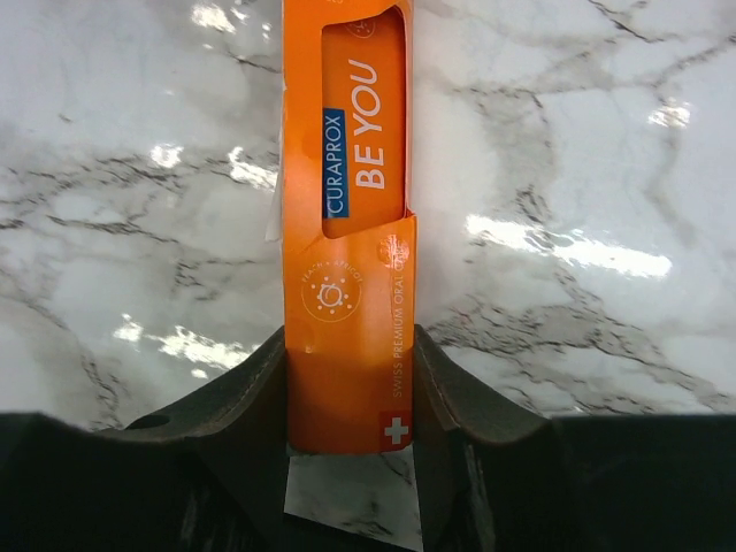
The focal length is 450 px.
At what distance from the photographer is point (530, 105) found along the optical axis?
15.2 centimetres

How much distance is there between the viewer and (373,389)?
0.394ft

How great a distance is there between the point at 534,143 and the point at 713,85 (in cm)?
6.3

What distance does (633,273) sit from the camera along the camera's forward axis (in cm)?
15.0

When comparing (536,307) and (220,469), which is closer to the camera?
(220,469)

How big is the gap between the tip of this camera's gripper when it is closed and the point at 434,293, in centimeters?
3.1

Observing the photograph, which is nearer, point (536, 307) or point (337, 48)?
point (337, 48)

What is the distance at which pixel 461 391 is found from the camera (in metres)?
0.090

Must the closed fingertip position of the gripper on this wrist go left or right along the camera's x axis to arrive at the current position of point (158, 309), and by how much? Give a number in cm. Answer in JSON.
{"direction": "left", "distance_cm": 6.9}

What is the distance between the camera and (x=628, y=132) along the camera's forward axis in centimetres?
15.1

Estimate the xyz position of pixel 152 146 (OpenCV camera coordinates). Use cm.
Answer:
(-7.7, -4.7, 15.8)

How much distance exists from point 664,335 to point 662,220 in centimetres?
3.8

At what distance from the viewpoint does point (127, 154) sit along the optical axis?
15.9 centimetres

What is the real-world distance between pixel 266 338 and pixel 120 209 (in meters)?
0.069

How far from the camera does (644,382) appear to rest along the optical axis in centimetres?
14.9

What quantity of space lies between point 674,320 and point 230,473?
0.482 ft

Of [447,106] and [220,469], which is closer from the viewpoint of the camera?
[220,469]

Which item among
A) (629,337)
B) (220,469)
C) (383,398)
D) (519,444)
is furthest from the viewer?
(629,337)

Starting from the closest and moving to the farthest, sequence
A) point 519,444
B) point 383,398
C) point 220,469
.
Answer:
point 519,444, point 220,469, point 383,398

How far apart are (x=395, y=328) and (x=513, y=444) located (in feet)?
0.259

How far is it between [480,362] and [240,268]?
0.088m

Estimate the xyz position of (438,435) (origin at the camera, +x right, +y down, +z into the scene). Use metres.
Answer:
(0.011, 0.025, 0.073)

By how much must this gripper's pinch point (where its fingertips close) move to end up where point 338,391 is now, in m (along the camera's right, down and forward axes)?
(-0.003, 0.010, -0.030)

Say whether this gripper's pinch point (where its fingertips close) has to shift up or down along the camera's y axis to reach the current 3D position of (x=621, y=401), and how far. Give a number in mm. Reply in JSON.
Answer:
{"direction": "down", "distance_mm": 22}

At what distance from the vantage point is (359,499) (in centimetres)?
15.3

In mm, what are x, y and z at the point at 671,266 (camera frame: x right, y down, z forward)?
(100, -4, 149)

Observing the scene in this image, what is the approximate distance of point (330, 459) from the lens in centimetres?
15.3
